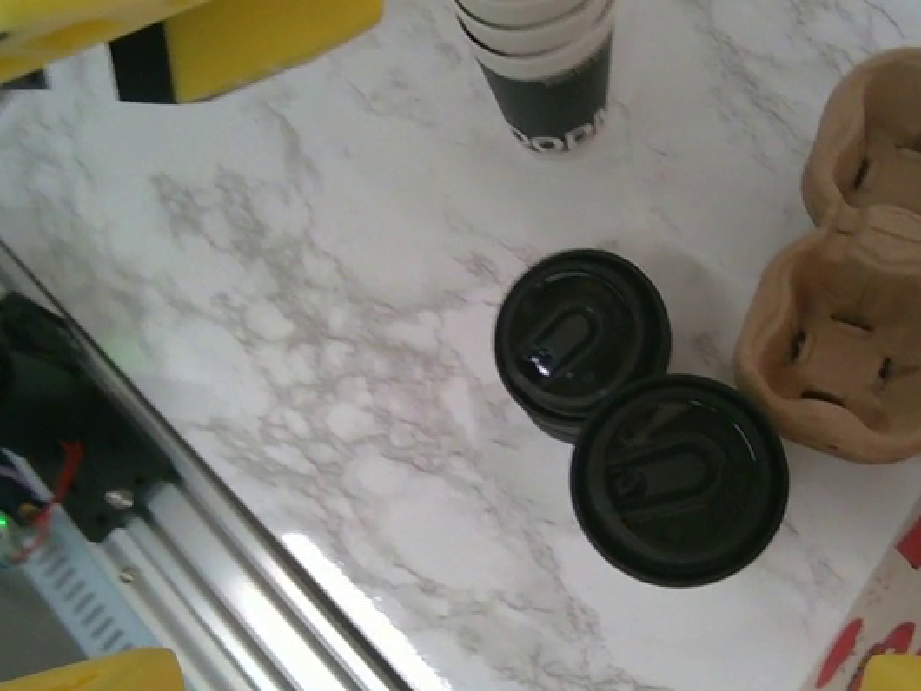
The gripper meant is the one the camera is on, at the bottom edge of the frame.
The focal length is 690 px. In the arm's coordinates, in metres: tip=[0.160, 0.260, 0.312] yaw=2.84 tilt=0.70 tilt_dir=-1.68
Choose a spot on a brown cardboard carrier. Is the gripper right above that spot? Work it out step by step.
Brown cardboard carrier: at (862, 339)
Spot straight below the gripper: (608, 624)
Error right in the picture ≈ 0.140 m
Error up in the picture ≈ 0.148 m
Picture right, in the arm's axes = (cos(yaw), sin(yaw)) = (cos(2.84), sin(2.84)) = (-0.955, 0.297)
Picture up, in the arm's axes = (-sin(yaw), cos(yaw)) = (-0.297, -0.955)
Move = error right × picture right + error up × picture up = 0.140 × (-0.955, 0.297) + 0.148 × (-0.297, -0.955) = (-0.178, -0.100) m
New position = tip + move = (0.160, 0.260) + (-0.178, -0.100) = (-0.018, 0.160) m
Length of the move = √((-0.178)² + (-0.100)²) = 0.204 m
Lined up (within 0.02 m)? 0.204 ≥ 0.02, so no
